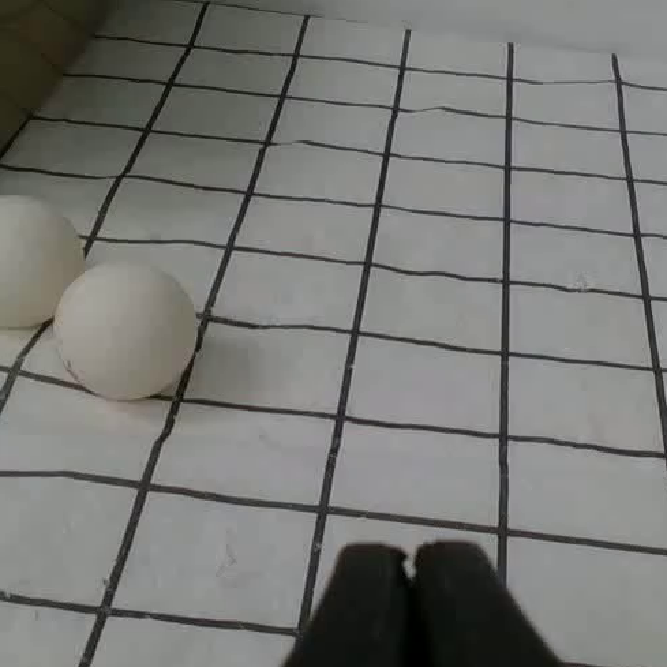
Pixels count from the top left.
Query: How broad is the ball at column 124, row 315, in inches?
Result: Approximately 1.5 in.
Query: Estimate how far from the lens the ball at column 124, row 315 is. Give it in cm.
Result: I'd say 34.2 cm.
